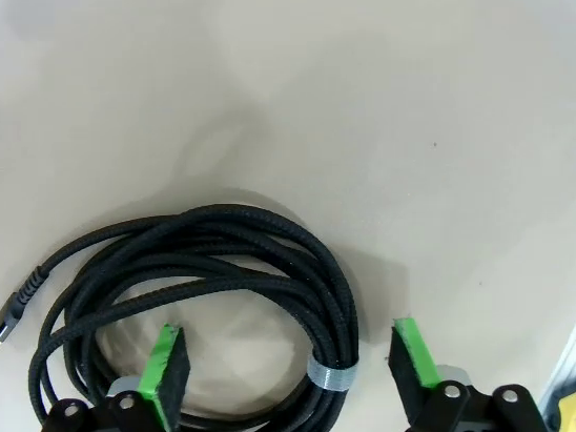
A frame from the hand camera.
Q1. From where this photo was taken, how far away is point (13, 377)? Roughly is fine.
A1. ~15 cm

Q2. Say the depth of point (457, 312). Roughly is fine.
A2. ~15 cm

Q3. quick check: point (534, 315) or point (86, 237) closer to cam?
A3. point (86, 237)

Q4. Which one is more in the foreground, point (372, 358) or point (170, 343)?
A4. point (170, 343)

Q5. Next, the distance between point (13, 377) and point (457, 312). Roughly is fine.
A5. ~22 cm

